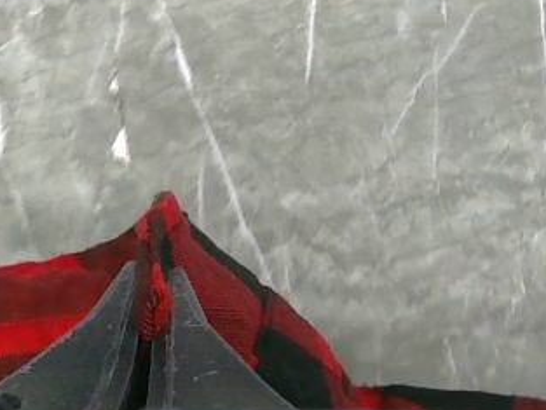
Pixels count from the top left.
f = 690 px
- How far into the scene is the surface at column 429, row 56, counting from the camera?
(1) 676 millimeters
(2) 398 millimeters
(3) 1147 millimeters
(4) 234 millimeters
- 2
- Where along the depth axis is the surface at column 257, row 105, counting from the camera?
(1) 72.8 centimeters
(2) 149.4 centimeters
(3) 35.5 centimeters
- 3
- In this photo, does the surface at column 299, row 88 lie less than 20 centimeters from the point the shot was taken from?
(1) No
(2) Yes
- 1
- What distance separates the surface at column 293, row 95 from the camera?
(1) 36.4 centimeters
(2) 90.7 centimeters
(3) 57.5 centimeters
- 1
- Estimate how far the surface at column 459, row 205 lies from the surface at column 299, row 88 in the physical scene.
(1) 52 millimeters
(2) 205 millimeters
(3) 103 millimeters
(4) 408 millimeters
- 3
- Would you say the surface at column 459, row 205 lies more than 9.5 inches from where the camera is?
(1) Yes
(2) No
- 1
